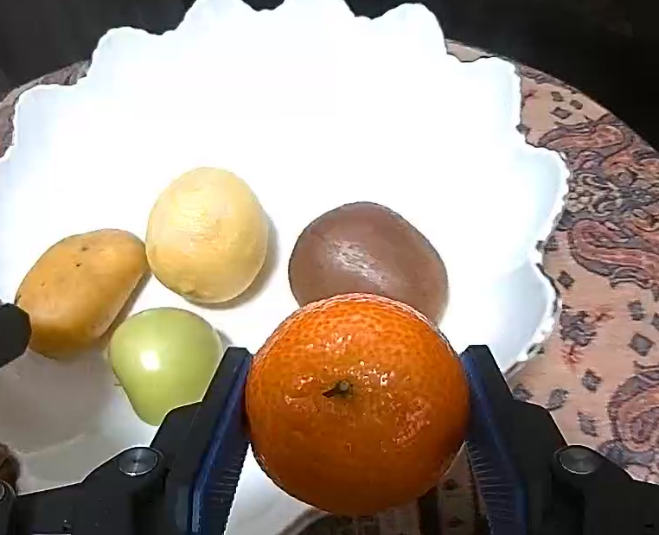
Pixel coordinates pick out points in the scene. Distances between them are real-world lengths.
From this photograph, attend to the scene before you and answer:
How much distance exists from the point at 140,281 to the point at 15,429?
10.1 centimetres

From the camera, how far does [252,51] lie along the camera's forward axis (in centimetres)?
28.4

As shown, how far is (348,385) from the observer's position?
3.66 inches

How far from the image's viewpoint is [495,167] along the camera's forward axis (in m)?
0.219

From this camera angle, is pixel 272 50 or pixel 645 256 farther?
pixel 272 50

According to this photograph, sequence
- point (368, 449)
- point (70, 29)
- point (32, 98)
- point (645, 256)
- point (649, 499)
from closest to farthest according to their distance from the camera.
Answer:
point (649, 499)
point (368, 449)
point (645, 256)
point (32, 98)
point (70, 29)

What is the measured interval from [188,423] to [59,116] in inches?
9.66

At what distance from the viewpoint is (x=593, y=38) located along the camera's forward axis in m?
0.314

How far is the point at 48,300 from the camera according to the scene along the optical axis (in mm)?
214

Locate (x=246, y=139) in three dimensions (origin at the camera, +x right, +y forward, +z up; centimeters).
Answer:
(-4.7, 29.0, 7.1)

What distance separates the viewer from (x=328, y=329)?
0.101m

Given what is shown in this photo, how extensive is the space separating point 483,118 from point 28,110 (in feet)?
0.798

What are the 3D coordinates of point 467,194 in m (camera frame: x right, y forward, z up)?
(0.062, 0.231, 0.032)

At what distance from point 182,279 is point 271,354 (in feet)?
0.400

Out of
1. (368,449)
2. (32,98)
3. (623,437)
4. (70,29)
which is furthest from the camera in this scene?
(70,29)

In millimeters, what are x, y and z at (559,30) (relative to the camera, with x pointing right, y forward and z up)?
(164, 327, 167)

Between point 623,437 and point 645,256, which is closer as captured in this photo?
point 623,437

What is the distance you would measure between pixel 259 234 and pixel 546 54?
0.885ft

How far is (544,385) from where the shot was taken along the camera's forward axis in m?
0.213

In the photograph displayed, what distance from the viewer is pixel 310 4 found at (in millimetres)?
270

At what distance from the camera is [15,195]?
0.248 meters

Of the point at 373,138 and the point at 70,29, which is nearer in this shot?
the point at 373,138

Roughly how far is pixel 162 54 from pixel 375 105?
130mm
